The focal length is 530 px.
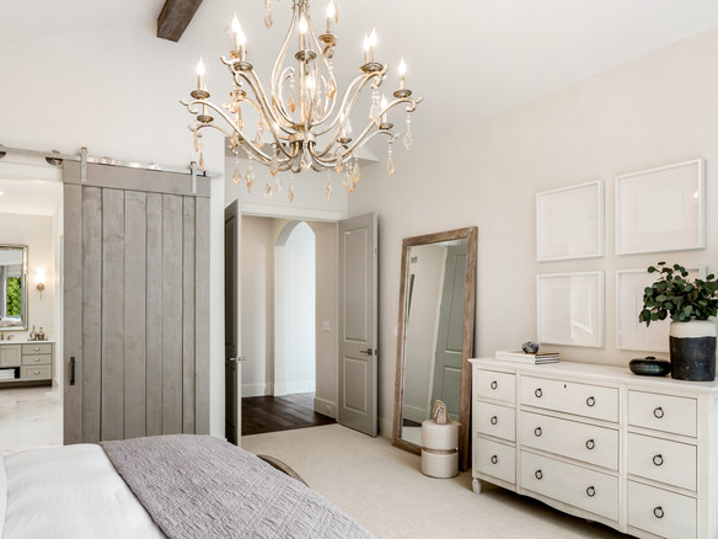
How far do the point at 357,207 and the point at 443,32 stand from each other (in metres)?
2.39

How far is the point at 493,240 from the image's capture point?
423 cm

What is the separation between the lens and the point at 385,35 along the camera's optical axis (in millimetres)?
3792

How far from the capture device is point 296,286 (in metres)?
7.48

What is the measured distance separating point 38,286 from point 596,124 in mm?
7722

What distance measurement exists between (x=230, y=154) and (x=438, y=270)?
7.43 ft

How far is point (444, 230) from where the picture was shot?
4652 millimetres

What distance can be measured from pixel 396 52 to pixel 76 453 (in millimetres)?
3339

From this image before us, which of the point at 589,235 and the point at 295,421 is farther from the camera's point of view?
the point at 295,421

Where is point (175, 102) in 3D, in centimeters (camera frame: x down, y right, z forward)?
(-128, -141, 398)

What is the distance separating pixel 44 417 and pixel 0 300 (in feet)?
9.05

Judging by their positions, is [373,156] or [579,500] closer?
[579,500]

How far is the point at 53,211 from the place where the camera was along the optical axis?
7420 millimetres

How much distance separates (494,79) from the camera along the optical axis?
3882 mm

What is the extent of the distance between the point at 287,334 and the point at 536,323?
4206 millimetres

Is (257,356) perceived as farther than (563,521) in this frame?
Yes

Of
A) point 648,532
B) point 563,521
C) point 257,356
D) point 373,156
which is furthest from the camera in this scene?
point 257,356

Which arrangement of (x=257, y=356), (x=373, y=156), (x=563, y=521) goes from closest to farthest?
(x=563, y=521)
(x=373, y=156)
(x=257, y=356)

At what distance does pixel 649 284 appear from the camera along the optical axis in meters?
3.18

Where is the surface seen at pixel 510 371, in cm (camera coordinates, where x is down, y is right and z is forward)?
(65, 97, 352)

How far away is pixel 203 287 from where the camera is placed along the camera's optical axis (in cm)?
400

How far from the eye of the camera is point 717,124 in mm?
2962

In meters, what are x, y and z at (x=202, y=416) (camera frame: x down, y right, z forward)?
(1.12, -1.20, 3.96)
